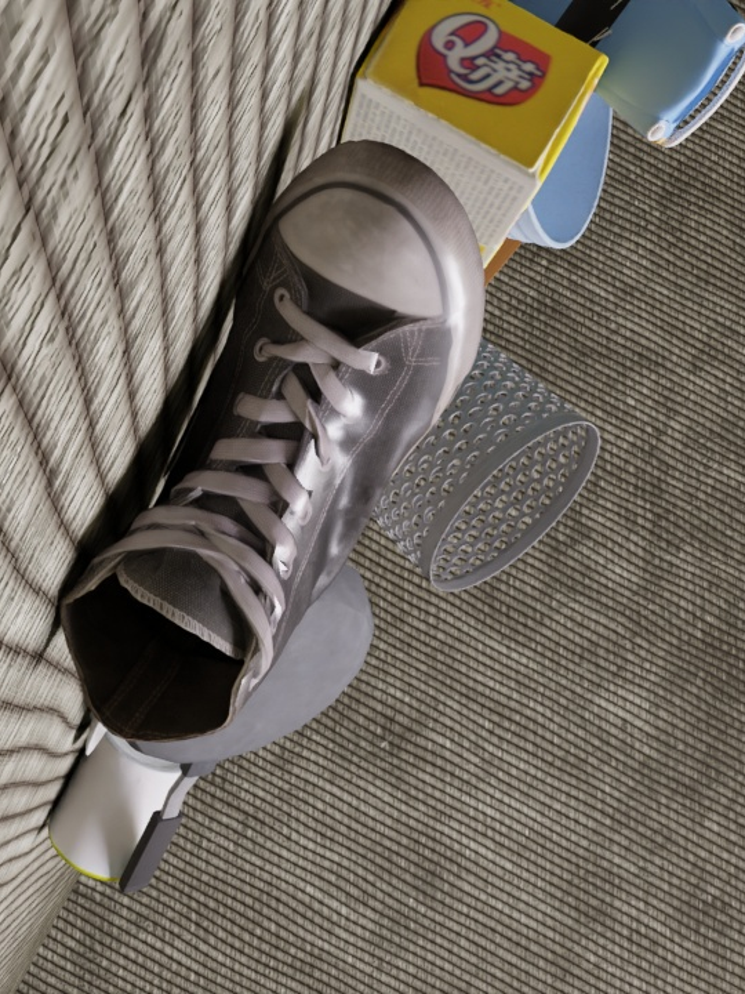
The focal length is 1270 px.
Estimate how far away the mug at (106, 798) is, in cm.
95.5
